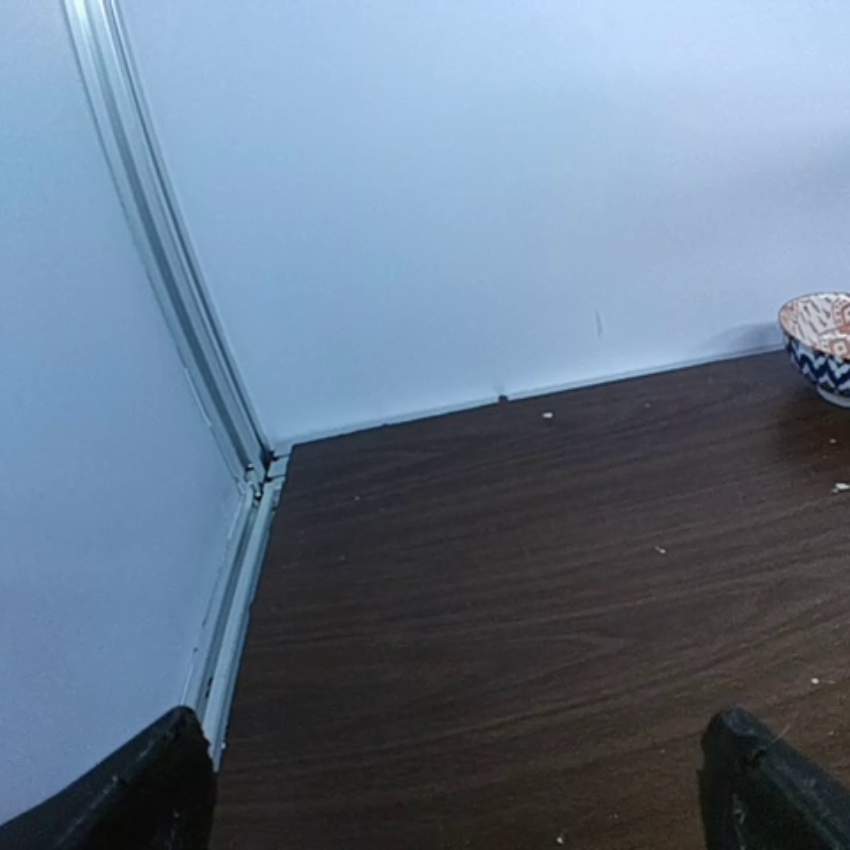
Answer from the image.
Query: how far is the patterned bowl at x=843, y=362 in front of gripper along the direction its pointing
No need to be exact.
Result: 256mm.
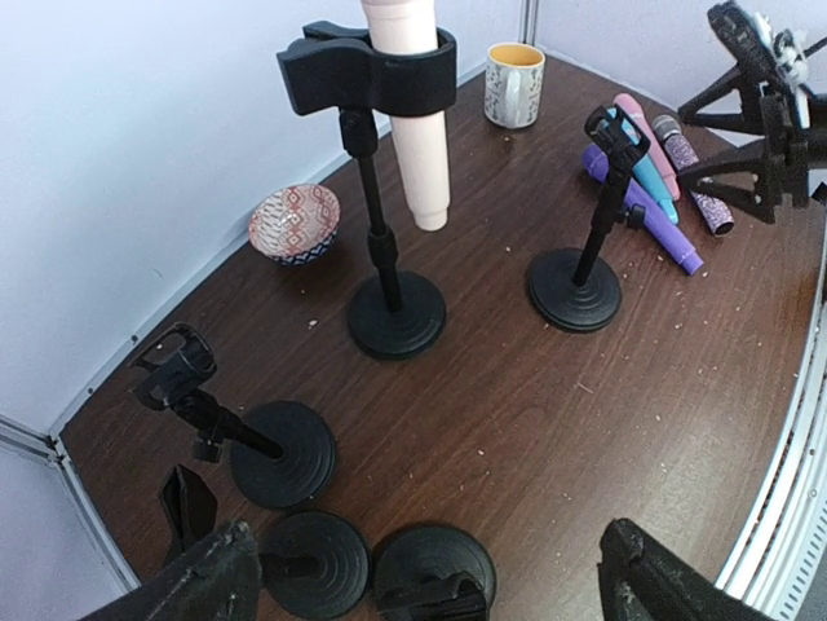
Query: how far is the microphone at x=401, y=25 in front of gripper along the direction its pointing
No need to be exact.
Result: 158mm.
